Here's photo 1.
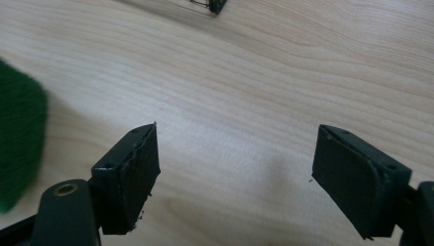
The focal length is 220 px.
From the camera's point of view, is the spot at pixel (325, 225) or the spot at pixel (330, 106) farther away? The spot at pixel (330, 106)
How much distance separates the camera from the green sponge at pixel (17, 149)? 4.5 inches
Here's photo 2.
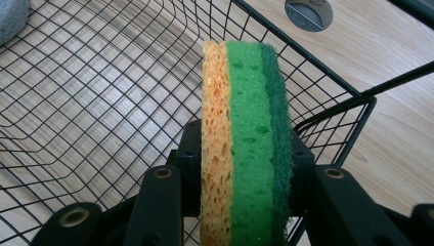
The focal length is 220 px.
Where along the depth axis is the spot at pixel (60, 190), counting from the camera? 5.9 inches
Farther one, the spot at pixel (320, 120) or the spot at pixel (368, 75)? The spot at pixel (368, 75)
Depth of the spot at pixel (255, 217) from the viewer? 2.3 inches
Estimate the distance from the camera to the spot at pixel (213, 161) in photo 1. 5.0 inches
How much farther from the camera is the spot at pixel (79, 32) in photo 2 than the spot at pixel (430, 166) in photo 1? 2.0 inches
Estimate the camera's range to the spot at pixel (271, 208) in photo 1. 4.7 inches
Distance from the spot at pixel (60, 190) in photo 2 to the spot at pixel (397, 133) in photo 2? 10.6 inches
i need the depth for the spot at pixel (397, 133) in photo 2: 7.5 inches
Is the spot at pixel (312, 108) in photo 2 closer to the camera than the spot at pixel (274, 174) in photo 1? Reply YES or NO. NO
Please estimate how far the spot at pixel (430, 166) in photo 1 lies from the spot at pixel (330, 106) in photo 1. 2.5 inches
